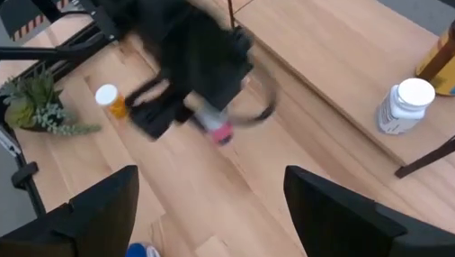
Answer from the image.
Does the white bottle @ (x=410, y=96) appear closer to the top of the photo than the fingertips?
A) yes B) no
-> A)
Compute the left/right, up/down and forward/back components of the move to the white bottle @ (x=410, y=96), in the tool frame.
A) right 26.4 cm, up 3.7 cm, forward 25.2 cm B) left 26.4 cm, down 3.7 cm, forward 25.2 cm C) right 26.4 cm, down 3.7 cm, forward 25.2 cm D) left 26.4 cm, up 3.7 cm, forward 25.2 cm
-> C)
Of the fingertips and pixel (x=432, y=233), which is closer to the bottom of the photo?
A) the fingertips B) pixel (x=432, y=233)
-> B)
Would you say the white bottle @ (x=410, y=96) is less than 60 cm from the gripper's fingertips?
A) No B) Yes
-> B)
